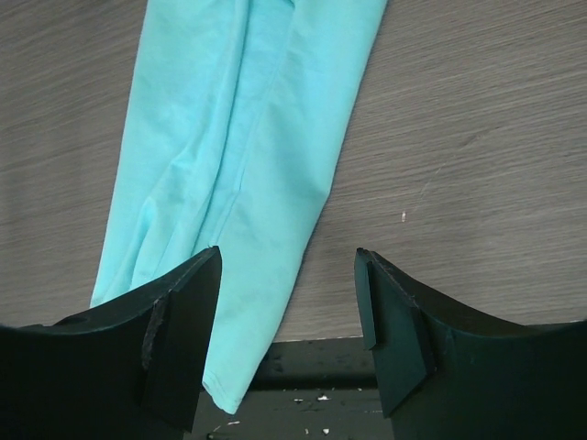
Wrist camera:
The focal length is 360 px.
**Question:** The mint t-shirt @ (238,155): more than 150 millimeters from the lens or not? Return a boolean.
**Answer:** true

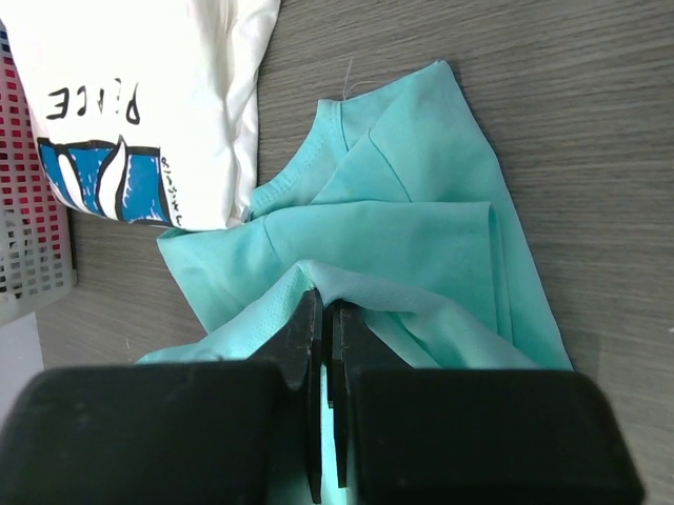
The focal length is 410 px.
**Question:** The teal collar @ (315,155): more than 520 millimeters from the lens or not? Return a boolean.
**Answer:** false

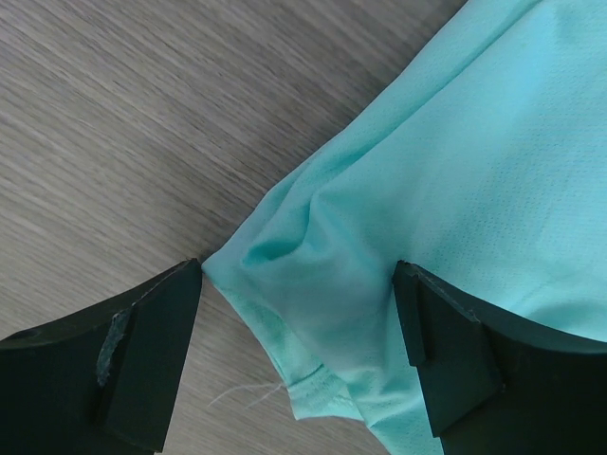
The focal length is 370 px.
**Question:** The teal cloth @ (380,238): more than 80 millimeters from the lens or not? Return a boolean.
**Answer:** true

